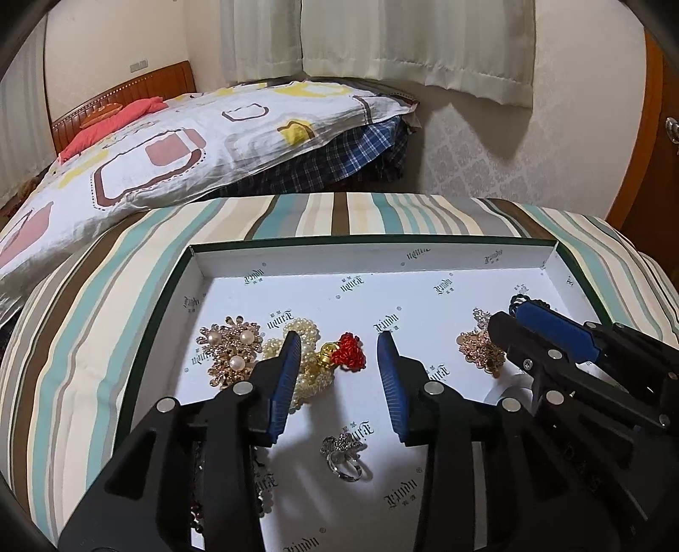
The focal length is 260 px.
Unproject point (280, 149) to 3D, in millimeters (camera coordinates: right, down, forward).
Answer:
(-128, -268, 507)

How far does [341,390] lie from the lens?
0.141 m

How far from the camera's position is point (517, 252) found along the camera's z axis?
19.5 centimetres

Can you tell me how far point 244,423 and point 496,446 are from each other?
0.247 ft

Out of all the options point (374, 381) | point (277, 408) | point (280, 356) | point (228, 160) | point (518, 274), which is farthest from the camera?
point (228, 160)

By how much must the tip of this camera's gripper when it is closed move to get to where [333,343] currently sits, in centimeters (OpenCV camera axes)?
(-0.4, 0.7, 2.6)

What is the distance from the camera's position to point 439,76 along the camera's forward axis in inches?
22.71

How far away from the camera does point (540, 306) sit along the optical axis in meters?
0.114

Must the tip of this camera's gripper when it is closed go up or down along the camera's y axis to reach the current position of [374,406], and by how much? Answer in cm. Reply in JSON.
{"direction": "down", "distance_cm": 3.9}

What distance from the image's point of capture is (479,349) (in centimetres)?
15.5

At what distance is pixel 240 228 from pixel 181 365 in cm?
15.7

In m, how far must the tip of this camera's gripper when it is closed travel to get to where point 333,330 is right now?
0.039

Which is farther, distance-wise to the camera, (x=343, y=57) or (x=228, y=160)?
(x=343, y=57)

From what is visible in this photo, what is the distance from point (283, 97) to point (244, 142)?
11.16 inches

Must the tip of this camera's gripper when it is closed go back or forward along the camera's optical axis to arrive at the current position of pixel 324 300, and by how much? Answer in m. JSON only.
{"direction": "forward", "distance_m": 0.056}

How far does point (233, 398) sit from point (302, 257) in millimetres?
132

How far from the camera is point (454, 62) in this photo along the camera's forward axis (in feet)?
1.667

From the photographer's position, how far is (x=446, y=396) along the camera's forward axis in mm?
72

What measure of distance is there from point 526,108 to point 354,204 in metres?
0.660

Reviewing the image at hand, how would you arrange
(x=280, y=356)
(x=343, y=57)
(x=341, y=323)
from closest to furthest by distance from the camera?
1. (x=280, y=356)
2. (x=341, y=323)
3. (x=343, y=57)

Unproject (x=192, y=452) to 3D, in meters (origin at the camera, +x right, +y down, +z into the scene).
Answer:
(-0.048, 0.058, 0.060)

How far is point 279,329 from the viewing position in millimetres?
170

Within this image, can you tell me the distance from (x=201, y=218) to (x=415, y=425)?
319mm

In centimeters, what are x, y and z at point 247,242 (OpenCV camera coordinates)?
(-6.9, -2.4, 18.5)

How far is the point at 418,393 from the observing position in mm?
79

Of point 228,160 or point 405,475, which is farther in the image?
point 228,160

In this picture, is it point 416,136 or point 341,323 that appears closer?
point 341,323
